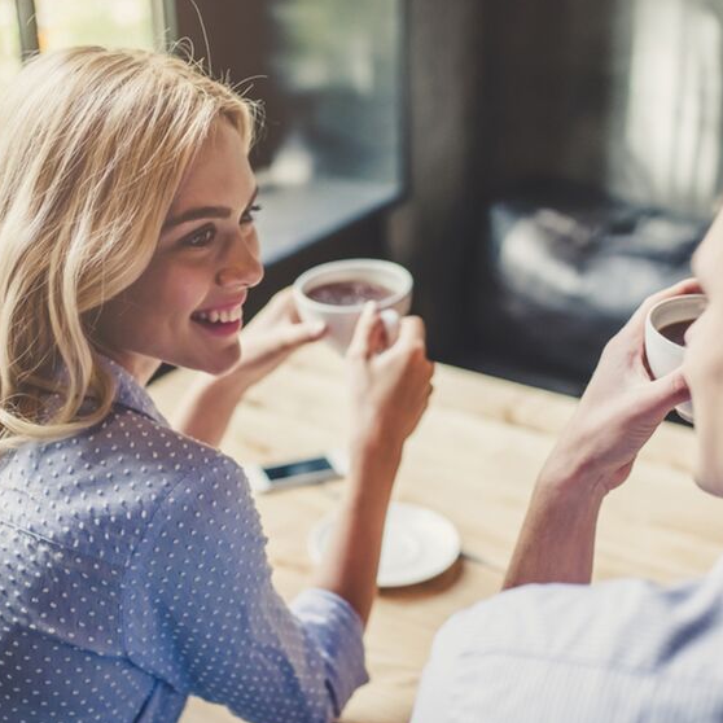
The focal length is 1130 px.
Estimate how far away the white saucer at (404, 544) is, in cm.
118.2
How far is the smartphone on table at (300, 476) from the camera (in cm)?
132.8
